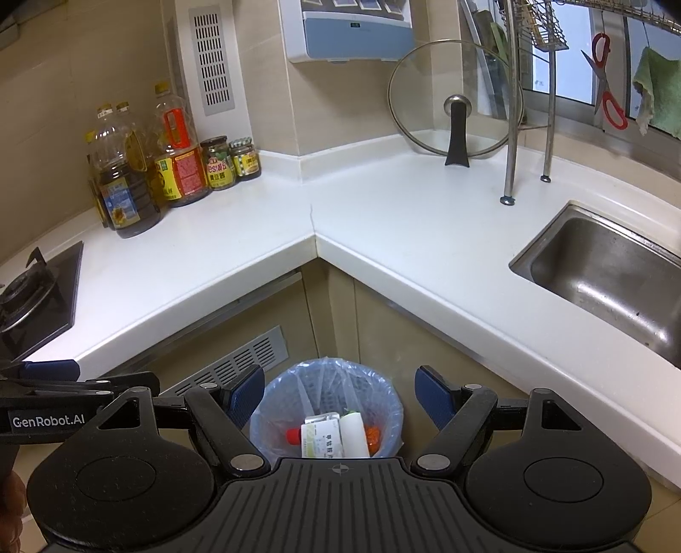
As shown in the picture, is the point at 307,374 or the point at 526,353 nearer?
the point at 526,353

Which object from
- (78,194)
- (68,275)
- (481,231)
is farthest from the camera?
(78,194)

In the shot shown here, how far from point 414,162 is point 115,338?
703 millimetres

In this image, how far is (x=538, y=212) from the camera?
0.47m

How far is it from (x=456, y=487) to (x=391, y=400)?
1.546 feet

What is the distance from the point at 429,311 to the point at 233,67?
734 mm

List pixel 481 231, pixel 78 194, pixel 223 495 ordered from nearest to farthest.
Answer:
pixel 223 495, pixel 481 231, pixel 78 194

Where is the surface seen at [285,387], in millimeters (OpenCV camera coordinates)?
(-94, 166, 552)

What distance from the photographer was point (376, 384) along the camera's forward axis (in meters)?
0.53

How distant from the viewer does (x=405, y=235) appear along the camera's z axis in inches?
16.59

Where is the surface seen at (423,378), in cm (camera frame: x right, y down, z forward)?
(3.4, 3.3, 12.0)

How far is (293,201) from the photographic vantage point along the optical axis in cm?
55.9

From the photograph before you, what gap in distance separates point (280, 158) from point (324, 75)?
0.691 ft

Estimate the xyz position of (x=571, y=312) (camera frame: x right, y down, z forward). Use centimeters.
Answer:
(24.9, 1.8, 27.0)

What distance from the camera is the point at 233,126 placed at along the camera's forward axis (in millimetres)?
690

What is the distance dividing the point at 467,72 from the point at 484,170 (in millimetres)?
307

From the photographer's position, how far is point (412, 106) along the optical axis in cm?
72.7

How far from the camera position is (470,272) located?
1.120ft

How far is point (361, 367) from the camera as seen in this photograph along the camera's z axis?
0.55 meters

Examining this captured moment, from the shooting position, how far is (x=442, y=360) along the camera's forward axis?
376 millimetres

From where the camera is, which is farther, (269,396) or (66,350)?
(269,396)

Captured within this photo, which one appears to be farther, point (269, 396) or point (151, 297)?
point (269, 396)

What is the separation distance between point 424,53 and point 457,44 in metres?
0.10
